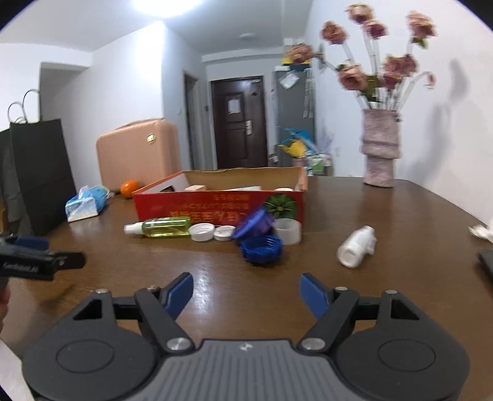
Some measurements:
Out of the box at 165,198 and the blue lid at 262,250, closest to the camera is the blue lid.
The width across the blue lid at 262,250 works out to five centimetres.
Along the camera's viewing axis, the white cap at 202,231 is thirty-seven centimetres out.
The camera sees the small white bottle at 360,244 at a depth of twenty-seven centimetres.
